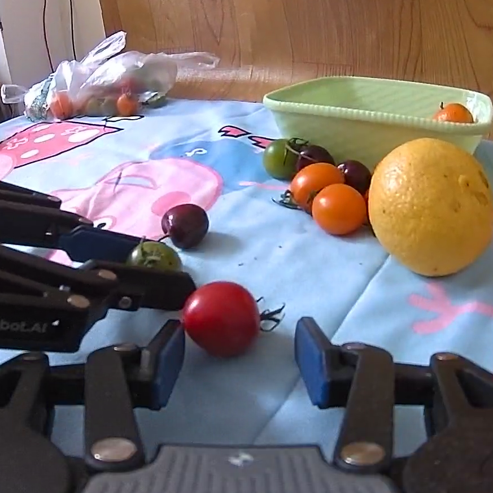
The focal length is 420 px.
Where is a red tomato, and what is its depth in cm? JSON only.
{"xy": [221, 318], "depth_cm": 14.1}
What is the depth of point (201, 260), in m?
0.230
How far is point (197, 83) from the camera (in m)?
0.600
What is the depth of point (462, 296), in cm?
17.6
